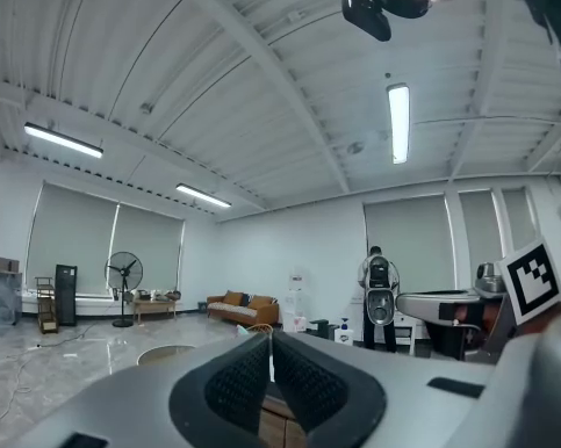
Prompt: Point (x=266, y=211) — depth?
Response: around 4.236 m

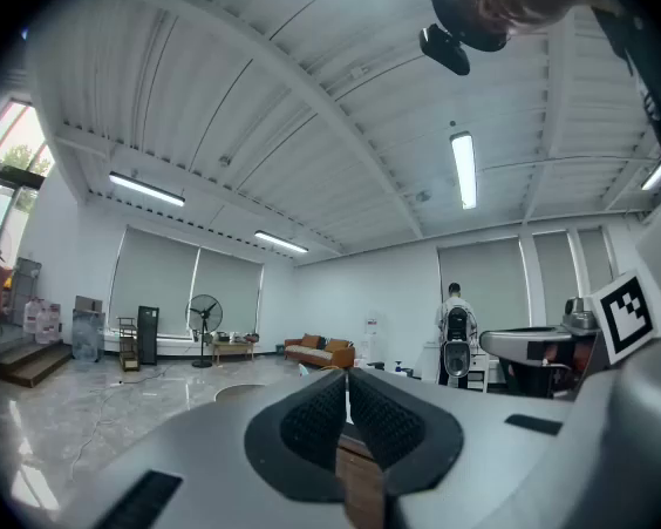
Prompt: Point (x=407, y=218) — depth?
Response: around 2.528 m

